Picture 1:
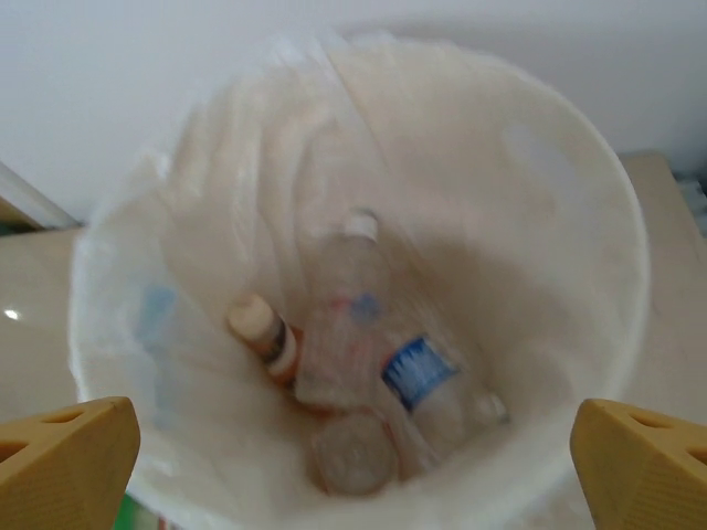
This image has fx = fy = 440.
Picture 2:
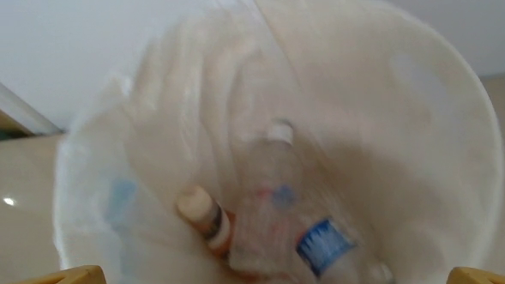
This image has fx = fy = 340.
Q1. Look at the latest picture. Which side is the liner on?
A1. right

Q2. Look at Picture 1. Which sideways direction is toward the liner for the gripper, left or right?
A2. right

